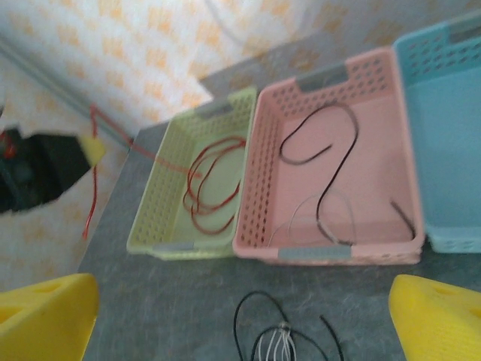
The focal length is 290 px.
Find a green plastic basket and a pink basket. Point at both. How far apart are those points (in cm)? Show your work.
Green plastic basket: pixel (164, 233), depth ≈ 53.4 cm
Pink basket: pixel (376, 176), depth ≈ 40.1 cm
Offset across the image ≈ 34.3 cm
Depth offset = 53.4 − 40.1 = 13.3 cm
Straight-line distance = √(offset across the image² + depth offset²) = √(34.3² + 13.3²) = 36.8 cm
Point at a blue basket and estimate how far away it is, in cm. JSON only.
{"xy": [438, 56], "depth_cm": 40.9}
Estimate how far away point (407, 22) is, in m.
0.47
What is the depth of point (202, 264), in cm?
48.1
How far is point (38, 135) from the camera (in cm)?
25.7
